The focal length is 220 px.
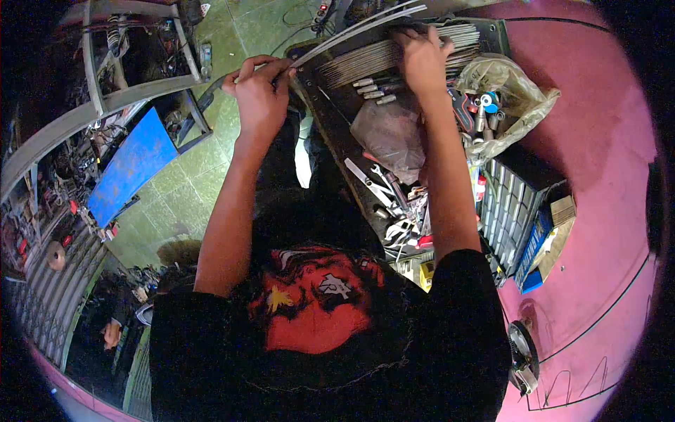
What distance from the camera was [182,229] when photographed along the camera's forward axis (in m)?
1.527

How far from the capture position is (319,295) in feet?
0.807

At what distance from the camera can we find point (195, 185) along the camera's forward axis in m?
1.319

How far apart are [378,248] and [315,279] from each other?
21.5 centimetres

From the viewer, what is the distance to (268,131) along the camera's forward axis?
27.7 cm

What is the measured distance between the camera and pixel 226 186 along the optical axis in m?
0.283

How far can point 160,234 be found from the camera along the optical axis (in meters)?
1.650

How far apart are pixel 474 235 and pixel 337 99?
0.344 metres

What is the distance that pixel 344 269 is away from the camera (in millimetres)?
293

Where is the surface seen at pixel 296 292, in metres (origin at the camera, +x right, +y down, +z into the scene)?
(-0.047, 0.107, 0.273)

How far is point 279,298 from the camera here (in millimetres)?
252

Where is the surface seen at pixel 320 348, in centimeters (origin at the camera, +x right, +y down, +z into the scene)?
(-1.1, 13.4, 18.2)

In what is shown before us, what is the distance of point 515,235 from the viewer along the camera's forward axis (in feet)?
1.224

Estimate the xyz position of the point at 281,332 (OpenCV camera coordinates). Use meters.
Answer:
(-0.054, 0.130, 0.204)
